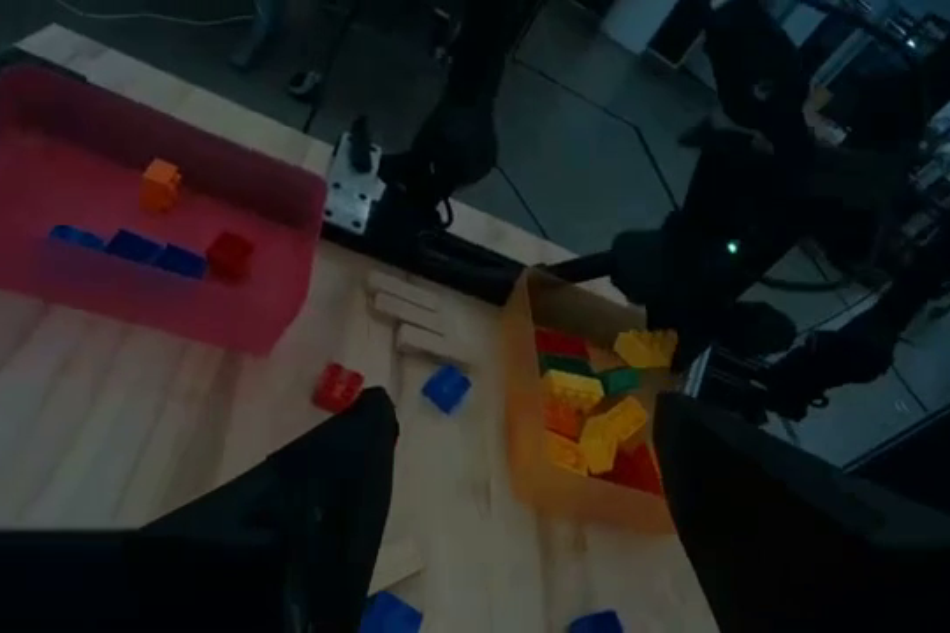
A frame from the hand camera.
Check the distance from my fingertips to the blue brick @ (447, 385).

roughly 39.7cm

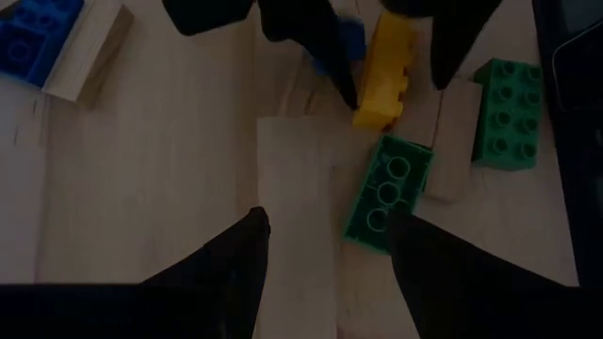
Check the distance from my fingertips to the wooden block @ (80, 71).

roughly 19.1cm

